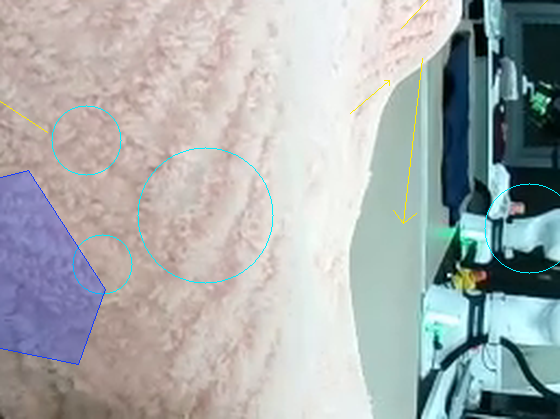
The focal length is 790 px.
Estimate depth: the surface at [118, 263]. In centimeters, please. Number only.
11.5

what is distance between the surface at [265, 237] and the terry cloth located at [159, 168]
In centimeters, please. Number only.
2.1

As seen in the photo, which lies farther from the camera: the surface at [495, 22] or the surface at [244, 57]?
surface at [495, 22]

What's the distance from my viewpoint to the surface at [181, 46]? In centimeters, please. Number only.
11.5

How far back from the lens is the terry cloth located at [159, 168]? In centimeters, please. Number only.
11.5

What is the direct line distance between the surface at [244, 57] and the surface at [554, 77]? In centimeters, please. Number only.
458.0

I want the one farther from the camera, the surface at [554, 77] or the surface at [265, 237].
surface at [554, 77]

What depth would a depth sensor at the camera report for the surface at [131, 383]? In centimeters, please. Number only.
11.8

